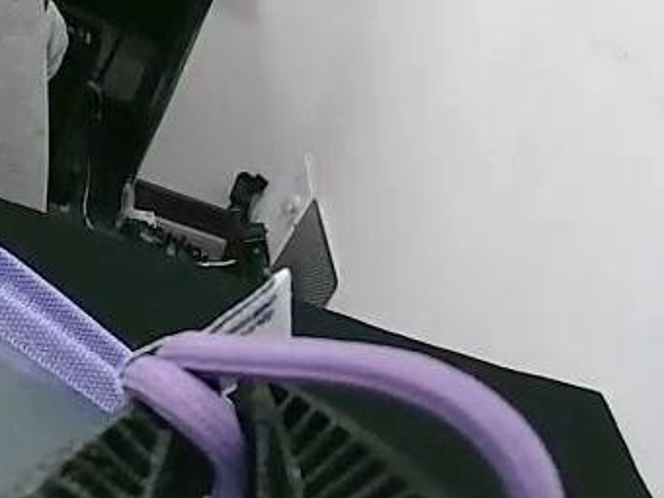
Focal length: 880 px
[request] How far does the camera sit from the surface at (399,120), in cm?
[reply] 142.5 cm
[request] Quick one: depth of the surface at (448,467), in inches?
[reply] 23.5 in
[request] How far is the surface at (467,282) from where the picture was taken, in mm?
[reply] 1069 mm
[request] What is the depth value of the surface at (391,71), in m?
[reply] 1.521 m
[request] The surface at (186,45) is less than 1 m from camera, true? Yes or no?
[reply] no
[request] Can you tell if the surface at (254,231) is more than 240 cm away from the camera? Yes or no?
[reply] no
